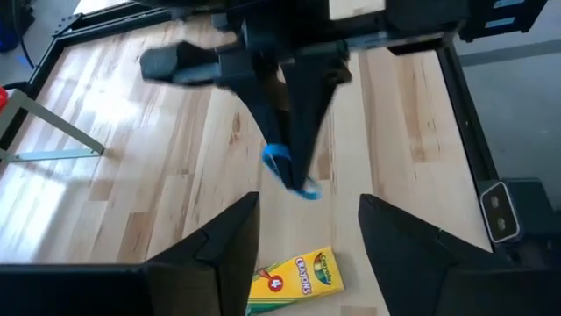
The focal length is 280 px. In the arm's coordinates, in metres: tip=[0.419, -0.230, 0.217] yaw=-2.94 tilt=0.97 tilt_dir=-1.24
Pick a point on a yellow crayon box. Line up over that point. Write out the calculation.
Yellow crayon box: at (302, 279)
Where the gripper would land: (332, 295)
Gap right in the image ≈ -0.026 m
Gap up in the image ≈ 0.013 m
Image right, in the arm's axes = (cos(yaw), sin(yaw)) = (cos(-2.94), sin(-2.94)) = (-0.980, -0.200)
Image up, in the arm's axes = (-sin(yaw), cos(yaw)) = (0.200, -0.980)
Move = gap right * image right + gap up * image up = -0.026 * (-0.980, -0.200) + 0.013 * (0.200, -0.980) = (0.028, -0.008) m
Target = tip + move = (0.419, -0.230) + (0.028, -0.008) = (0.447, -0.238) m
Length of the move = sqrt(0.028^2 + (-0.008)^2) = 0.029 m
Lined up before the move (within 0.02 m)? 0.029 >= 0.02, so no
